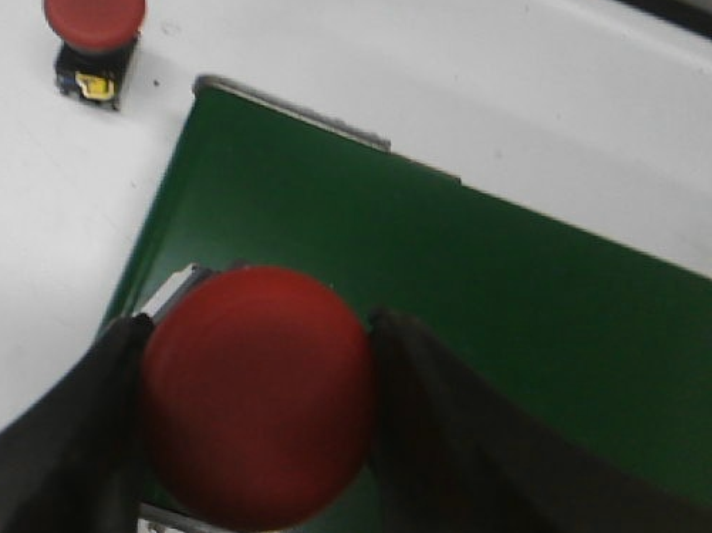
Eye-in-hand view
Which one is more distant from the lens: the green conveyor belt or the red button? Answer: the green conveyor belt
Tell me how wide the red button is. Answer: 1.4in
